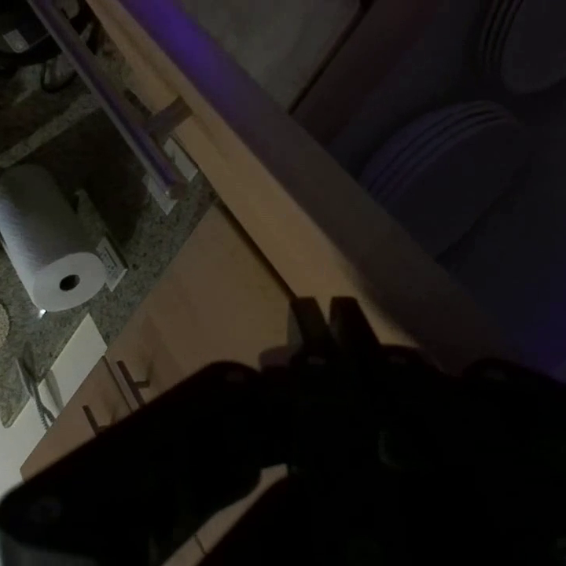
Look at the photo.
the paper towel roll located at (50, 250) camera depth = 105.9 centimeters
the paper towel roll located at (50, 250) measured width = 14.7 centimeters
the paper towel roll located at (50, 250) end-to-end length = 30.4 centimeters
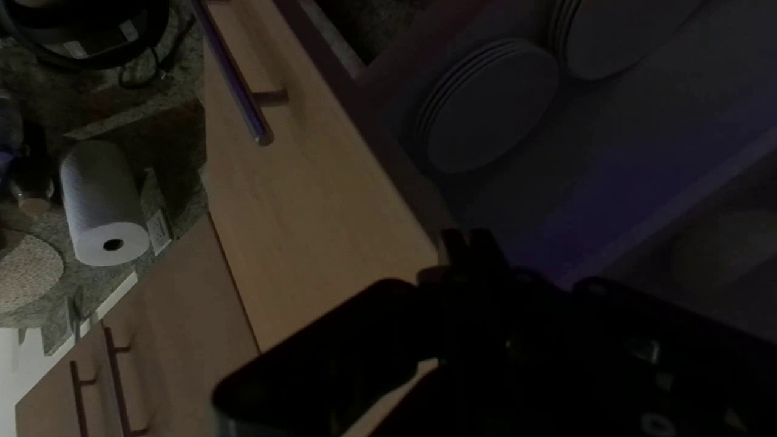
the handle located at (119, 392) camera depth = 62.7 centimeters
